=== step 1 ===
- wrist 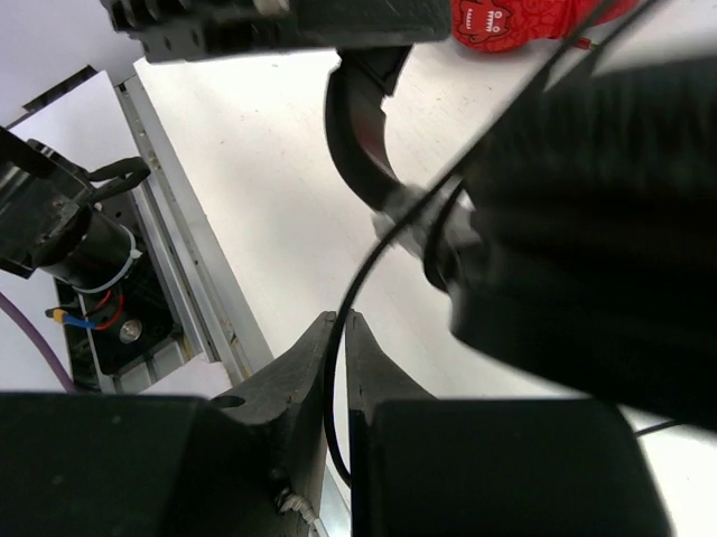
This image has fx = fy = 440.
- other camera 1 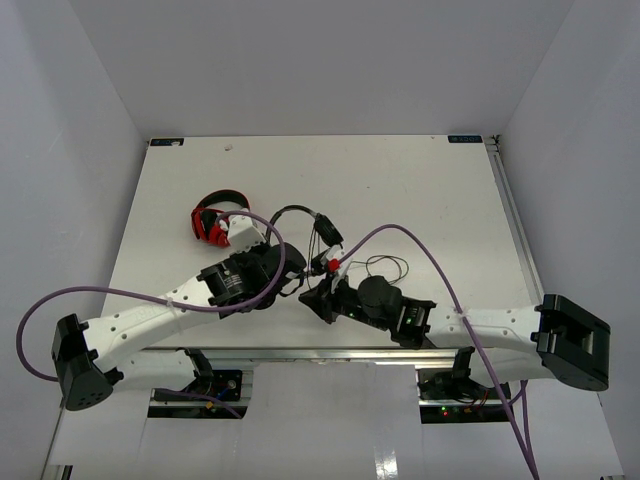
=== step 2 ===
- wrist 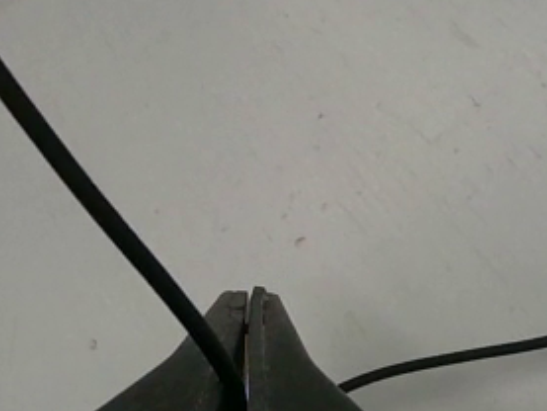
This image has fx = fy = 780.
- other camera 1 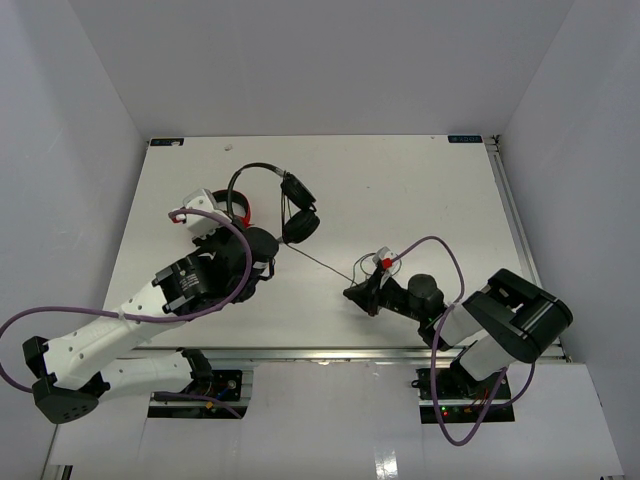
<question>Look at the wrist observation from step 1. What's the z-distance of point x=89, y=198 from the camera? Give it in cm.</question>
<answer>I'd say 31.0 centimetres.</answer>
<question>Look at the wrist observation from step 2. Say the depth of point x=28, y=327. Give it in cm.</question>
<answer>About 23.3 centimetres.</answer>
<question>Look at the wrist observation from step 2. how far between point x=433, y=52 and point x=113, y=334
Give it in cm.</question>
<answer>I'd say 12.6 centimetres.</answer>
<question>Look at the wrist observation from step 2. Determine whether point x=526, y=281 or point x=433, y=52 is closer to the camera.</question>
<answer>It's point x=526, y=281.</answer>
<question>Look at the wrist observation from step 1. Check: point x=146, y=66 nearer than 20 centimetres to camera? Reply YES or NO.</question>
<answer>NO</answer>
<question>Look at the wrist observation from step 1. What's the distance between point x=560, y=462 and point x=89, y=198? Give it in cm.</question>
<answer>About 35.4 centimetres apart.</answer>
